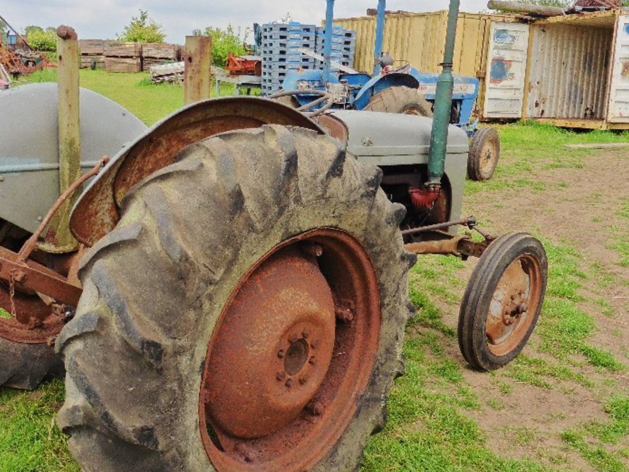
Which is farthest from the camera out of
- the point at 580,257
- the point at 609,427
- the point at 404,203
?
the point at 580,257

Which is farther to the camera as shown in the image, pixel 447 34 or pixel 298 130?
pixel 447 34

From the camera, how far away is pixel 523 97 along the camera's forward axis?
1603 cm

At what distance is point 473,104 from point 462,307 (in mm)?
8357

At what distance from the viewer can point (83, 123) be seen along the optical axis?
2.54 m

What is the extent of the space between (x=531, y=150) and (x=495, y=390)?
9.66 meters

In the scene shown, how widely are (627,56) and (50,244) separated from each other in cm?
1458

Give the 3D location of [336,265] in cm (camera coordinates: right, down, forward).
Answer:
(7, 10, 232)

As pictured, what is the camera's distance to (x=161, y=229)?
1556 mm

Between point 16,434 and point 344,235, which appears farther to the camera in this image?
point 16,434

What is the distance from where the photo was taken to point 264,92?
43.5ft

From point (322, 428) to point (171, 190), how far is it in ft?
3.63

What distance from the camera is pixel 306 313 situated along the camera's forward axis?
6.84 ft

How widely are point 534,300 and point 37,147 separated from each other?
2.75 metres

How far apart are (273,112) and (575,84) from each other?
659 inches

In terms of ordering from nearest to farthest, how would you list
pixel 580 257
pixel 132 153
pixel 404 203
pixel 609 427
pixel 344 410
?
pixel 132 153 < pixel 344 410 < pixel 609 427 < pixel 404 203 < pixel 580 257

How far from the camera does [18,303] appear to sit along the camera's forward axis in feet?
9.30

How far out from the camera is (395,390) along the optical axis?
3211 millimetres

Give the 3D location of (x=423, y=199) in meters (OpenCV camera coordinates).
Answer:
(0.63, -0.21, 3.80)

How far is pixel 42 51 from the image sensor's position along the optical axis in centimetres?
2763

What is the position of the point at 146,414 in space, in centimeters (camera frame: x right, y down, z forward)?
(-41, 43, 156)

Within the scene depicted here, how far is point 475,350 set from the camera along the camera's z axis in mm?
3376

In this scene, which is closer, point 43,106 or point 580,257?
point 43,106
